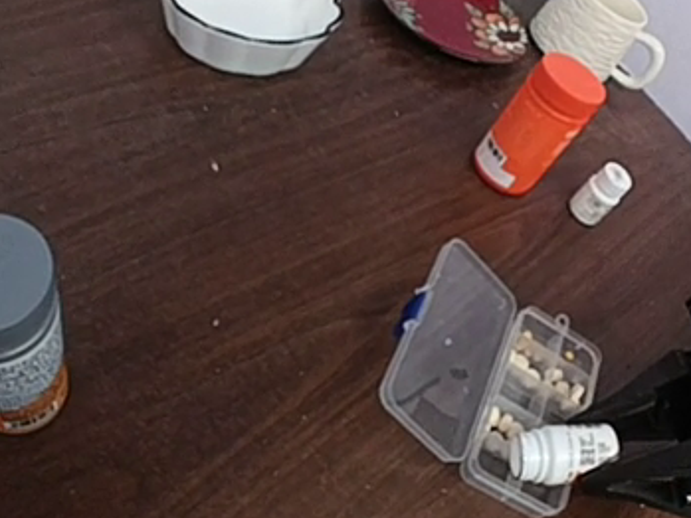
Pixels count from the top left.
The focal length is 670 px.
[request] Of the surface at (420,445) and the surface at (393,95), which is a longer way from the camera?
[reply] surface at (393,95)
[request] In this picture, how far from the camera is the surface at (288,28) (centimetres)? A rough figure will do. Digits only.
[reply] 51
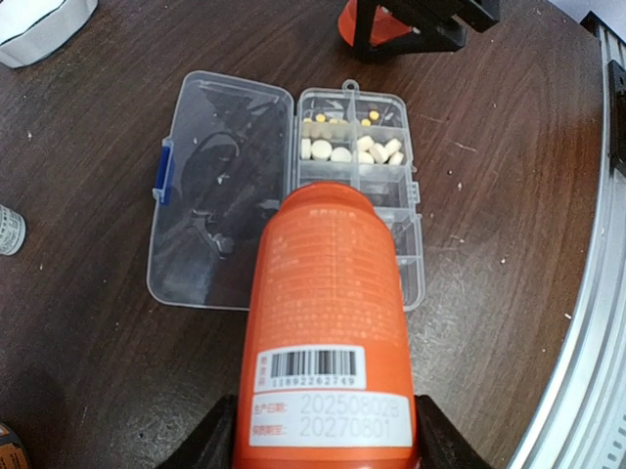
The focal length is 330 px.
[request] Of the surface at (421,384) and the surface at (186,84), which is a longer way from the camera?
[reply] surface at (186,84)
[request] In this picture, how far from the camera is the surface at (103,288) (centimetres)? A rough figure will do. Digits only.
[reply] 16
